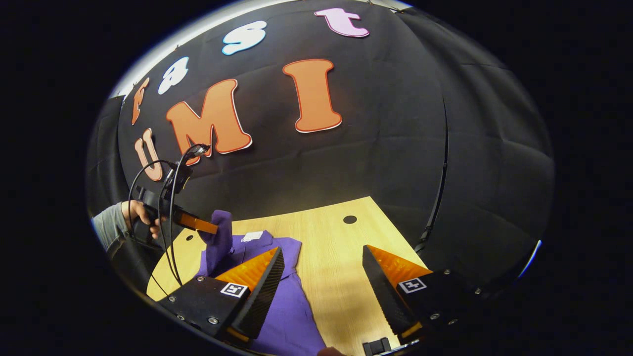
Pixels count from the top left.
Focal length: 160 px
sensor-to-surface at (228,165) distance: 0.540 m.
distance between the surface at (426,135) and the lifted sleeve at (220,239): 0.864 m.
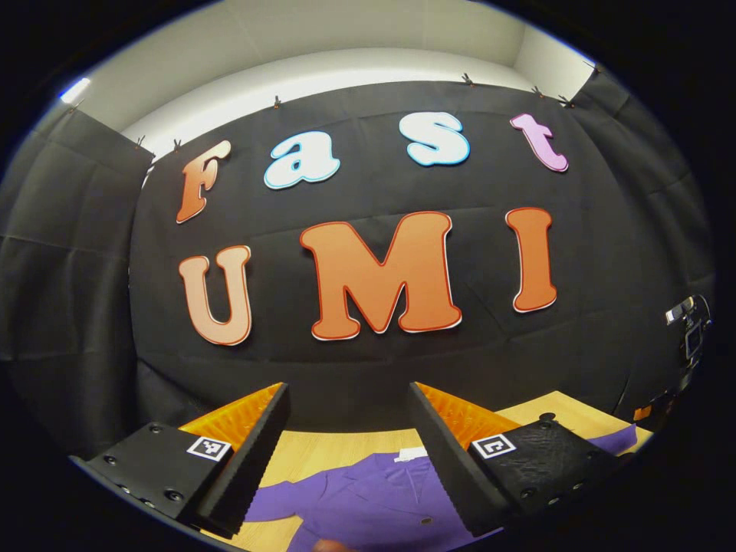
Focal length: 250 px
sensor-to-surface at (453,336) distance: 0.608 m.
distance between the surface at (173,394) and the surface at (471,257): 1.213 m.
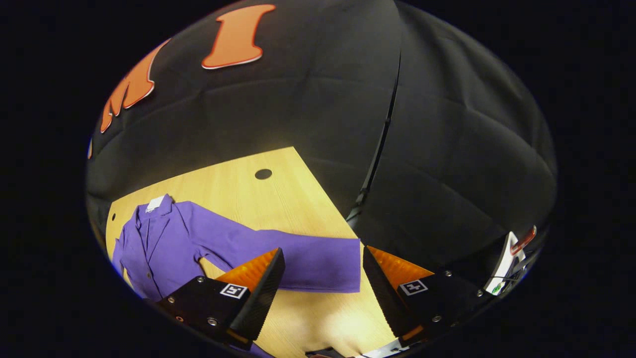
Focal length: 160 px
sensor-to-surface at (223,117) distance: 0.379 m.
distance between the surface at (446,159) and the surface at (223,117): 0.763 m.
